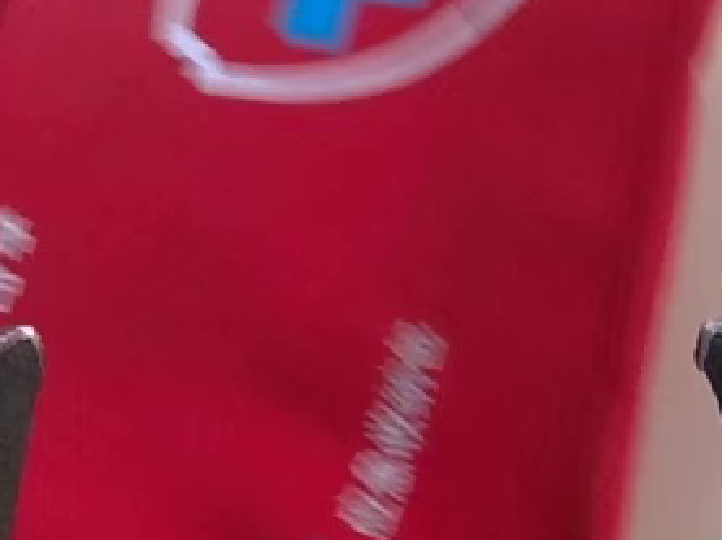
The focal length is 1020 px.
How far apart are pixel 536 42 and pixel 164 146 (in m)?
0.071

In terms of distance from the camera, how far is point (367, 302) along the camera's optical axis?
0.170 m

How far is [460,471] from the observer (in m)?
0.156

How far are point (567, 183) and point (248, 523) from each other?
76mm

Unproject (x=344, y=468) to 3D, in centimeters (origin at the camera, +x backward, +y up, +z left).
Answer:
(-15.8, -3.1, 0.3)

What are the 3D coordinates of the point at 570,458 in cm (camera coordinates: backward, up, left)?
(-15.2, -2.8, -3.0)

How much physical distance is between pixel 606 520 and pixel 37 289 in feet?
0.361

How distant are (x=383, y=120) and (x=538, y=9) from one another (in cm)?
3.4

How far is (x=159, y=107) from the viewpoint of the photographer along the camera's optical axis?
20.1 centimetres

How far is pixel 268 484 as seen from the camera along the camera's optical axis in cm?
15.8

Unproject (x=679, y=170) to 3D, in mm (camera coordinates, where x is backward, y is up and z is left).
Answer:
(-171, 16, -51)

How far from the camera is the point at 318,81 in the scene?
0.194 meters

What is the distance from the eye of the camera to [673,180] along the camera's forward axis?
170 mm

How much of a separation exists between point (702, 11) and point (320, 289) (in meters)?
0.081

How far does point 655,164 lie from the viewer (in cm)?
17.0

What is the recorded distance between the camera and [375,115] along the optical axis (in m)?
0.189

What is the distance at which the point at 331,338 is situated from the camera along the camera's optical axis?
0.168 meters
